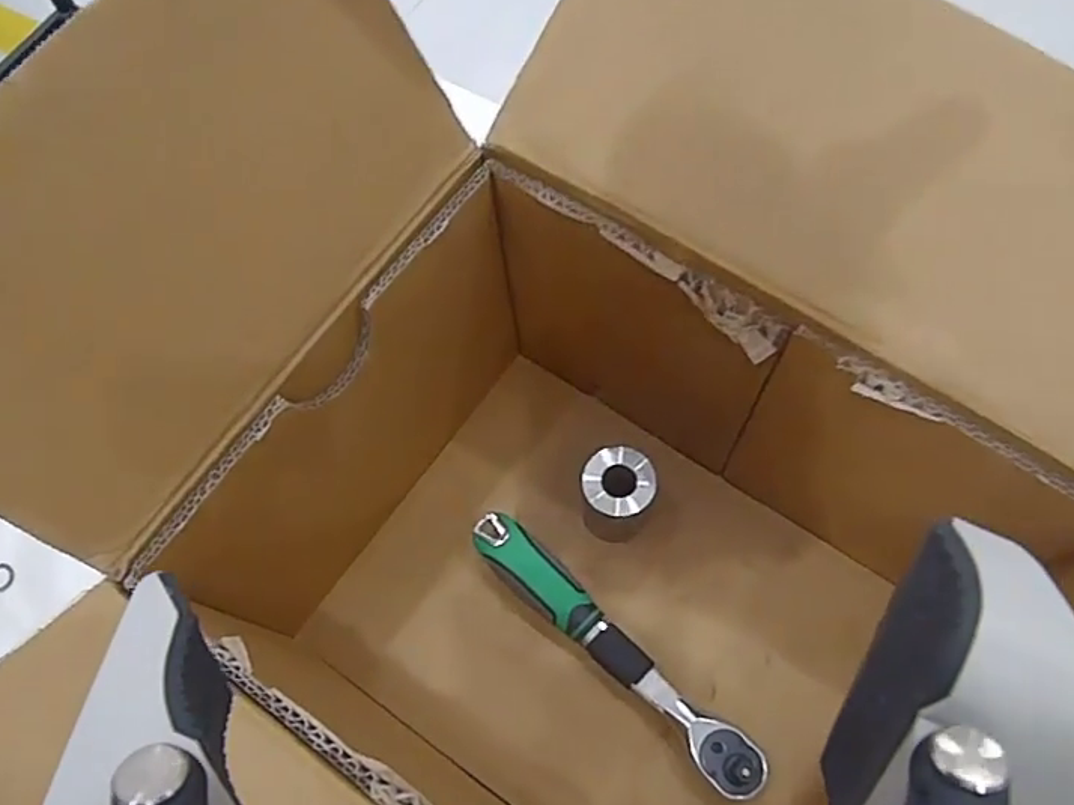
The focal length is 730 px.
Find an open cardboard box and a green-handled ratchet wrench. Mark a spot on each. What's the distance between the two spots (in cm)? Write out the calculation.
Open cardboard box: at (928, 200), depth: about 26.4 cm
Green-handled ratchet wrench: at (609, 652), depth: about 38.3 cm
Difference across the image: about 22.4 cm
Depth difference = 38.3 - 26.4 = 11.9 cm
Straight-line distance = sqrt(difference across the image^2 + depth difference^2) = sqrt(22.4^2 + 11.9^2) = 25.4 cm
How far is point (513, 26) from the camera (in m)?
1.406
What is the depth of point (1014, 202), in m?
0.257
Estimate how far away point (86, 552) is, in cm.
26.5
